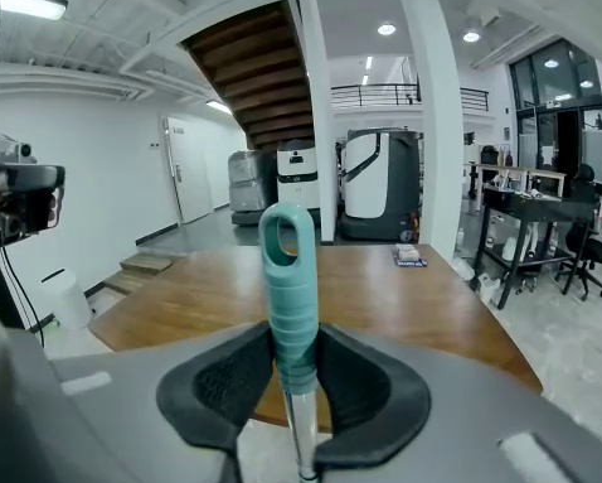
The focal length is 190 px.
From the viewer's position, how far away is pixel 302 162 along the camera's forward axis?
2.113 meters

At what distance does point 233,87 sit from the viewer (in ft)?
6.745

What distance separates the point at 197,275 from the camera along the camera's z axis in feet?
1.986

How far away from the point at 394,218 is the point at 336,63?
6536 mm

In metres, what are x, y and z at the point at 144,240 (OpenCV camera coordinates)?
(-2.439, 0.015, 2.460)

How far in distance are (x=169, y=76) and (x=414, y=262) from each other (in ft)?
10.925

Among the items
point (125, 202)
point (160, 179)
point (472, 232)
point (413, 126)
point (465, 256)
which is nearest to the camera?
point (465, 256)

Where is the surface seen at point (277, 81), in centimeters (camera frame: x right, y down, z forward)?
(-29.0, -202.5, 194.0)

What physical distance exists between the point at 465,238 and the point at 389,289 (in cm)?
197.6

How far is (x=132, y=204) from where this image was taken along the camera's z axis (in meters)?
2.233

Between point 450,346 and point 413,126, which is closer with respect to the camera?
point 450,346

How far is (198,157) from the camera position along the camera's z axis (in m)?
3.395

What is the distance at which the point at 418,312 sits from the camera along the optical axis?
36.9 cm

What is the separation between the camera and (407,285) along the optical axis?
460 millimetres

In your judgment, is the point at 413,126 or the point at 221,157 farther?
the point at 413,126

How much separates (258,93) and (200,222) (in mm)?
2412

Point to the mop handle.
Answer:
[287, 291]

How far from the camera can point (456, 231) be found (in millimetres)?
1197
